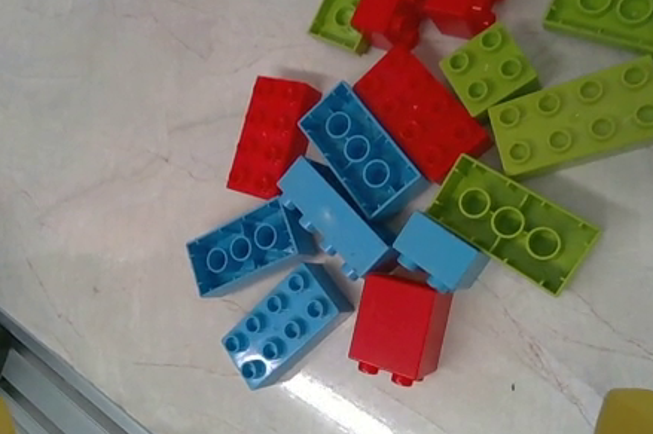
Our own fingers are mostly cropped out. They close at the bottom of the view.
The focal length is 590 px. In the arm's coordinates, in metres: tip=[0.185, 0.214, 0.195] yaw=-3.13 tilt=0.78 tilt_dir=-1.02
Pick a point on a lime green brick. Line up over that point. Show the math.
Lime green brick: at (530, 234)
Going straight down, the gripper lands at: (497, 350)
Gap right in the picture ≈ 0.020 m
Gap up in the picture ≈ 0.047 m
Picture right, in the arm's axes = (cos(yaw), sin(yaw)) = (cos(-3.13), sin(-3.13)) = (-1.000, -0.012)
Picture up, in the arm's axes = (-sin(yaw), cos(yaw)) = (0.012, -1.000)
Move = gap right × picture right + gap up × picture up = 0.020 × (-1.000, -0.012) + 0.047 × (0.012, -1.000) = (-0.019, -0.047) m
Goal = tip + move = (0.185, 0.214) + (-0.019, -0.047) = (0.166, 0.167) m
Length of the move = √((-0.019)² + (-0.047)²) = 0.051 m
Lined up to begin with (within 0.02 m)? 0.051 ≥ 0.02, so no
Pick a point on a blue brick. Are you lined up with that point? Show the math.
Blue brick: at (302, 311)
Going straight down, the gripper lands at: (497, 350)
Gap right in the picture ≈ -0.088 m
Gap up in the picture ≈ 0.018 m
Picture right, in the arm's axes = (cos(yaw), sin(yaw)) = (cos(-3.13), sin(-3.13)) = (-1.000, -0.012)
Picture up, in the arm's axes = (-sin(yaw), cos(yaw)) = (0.012, -1.000)
Move = gap right × picture right + gap up × picture up = -0.088 × (-1.000, -0.012) + 0.018 × (0.012, -1.000) = (0.088, -0.017) m
Goal = tip + move = (0.185, 0.214) + (0.088, -0.017) = (0.273, 0.197) m
Length of the move = √(0.088² + (-0.017)²) = 0.090 m
Lined up (within 0.02 m)? 0.090 ≥ 0.02, so no
